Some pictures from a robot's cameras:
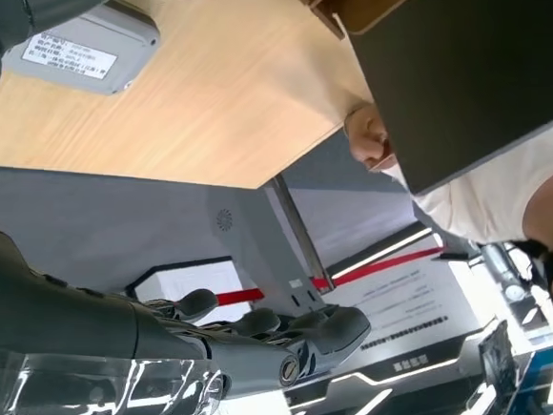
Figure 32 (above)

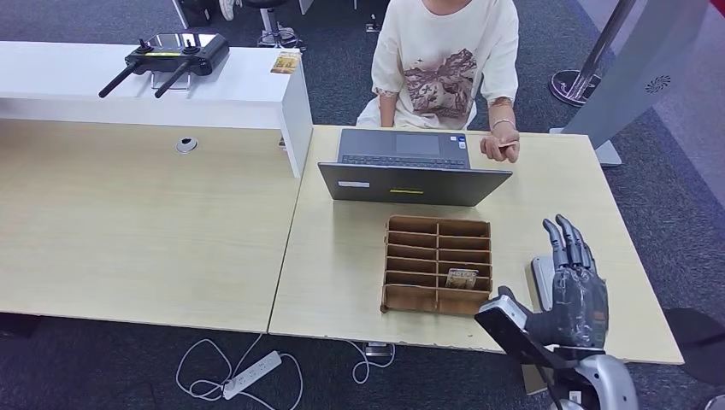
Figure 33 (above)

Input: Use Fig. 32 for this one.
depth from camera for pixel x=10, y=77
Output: Approximately 33.3 centimeters
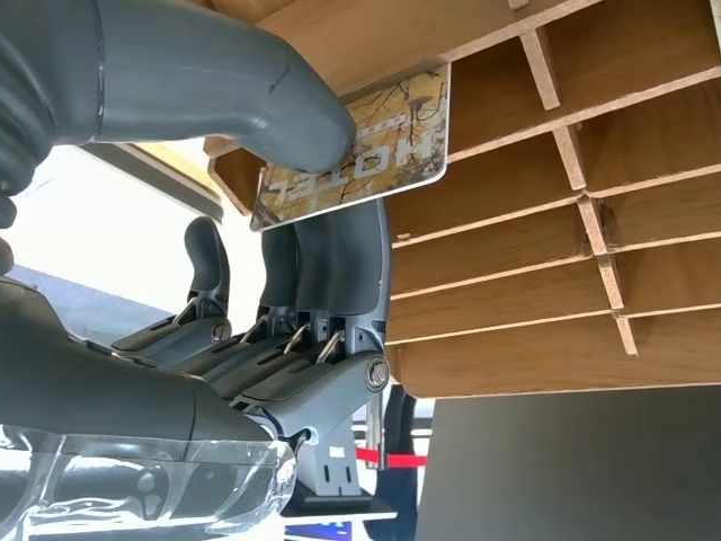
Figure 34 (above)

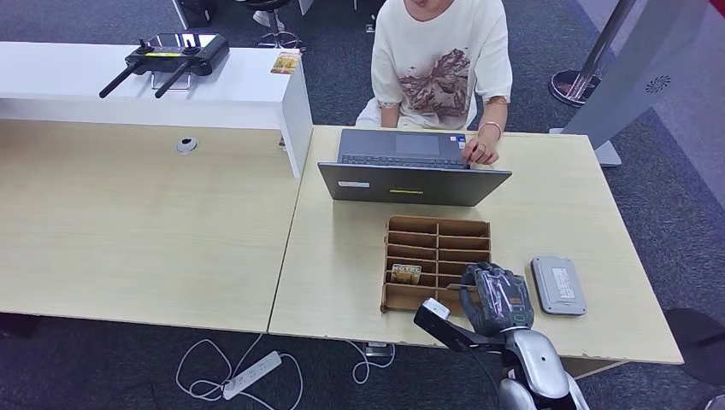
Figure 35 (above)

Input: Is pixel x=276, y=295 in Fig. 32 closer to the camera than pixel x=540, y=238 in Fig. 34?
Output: No
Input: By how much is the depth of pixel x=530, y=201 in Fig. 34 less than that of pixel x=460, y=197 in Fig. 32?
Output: 69.7 centimeters
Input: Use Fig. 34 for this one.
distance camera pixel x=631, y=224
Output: Approximately 14.3 centimeters
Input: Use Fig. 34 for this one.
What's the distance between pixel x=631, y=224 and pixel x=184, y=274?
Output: Approximately 37.4 centimeters
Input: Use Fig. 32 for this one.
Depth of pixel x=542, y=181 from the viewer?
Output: Approximately 77.0 centimeters
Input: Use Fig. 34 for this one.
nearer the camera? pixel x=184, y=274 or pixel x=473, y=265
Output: Pixel x=473, y=265
